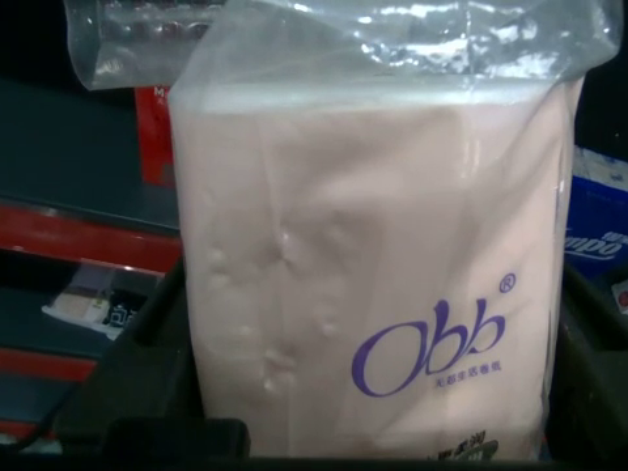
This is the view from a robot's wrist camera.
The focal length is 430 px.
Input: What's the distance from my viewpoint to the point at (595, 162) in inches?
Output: 13.9 inches
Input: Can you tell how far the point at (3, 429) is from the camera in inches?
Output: 39.0 inches
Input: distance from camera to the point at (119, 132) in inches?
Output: 16.9 inches
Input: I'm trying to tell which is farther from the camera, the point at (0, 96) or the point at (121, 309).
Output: the point at (121, 309)
